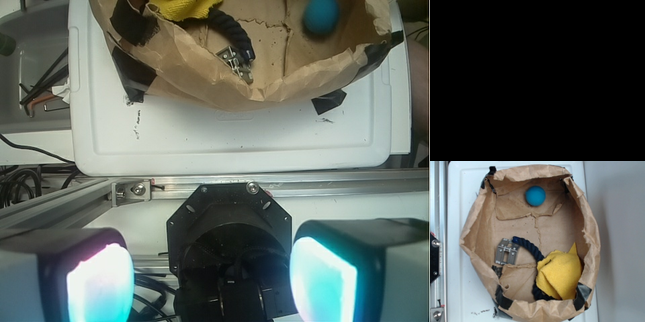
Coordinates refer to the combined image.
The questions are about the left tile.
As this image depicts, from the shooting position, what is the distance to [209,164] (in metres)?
0.29

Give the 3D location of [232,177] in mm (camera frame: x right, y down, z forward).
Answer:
(36, 17, 290)

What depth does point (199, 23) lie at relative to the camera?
0.27m

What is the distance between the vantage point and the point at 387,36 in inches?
6.72

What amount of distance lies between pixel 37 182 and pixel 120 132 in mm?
142

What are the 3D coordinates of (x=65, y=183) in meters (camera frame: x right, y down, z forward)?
(-0.192, 0.027, 0.299)

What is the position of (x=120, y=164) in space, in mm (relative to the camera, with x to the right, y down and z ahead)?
(-111, 1, 291)

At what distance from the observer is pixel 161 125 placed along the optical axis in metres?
0.29

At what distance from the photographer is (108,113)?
294mm

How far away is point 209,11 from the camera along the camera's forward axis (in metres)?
0.26

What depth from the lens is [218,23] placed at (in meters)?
0.26

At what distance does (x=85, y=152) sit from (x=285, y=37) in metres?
0.30

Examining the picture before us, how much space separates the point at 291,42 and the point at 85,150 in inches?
11.83

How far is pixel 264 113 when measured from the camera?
293 mm

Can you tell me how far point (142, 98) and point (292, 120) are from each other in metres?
0.20

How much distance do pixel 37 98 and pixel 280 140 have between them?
1.154ft

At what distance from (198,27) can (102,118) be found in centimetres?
17.1

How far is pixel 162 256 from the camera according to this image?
290mm
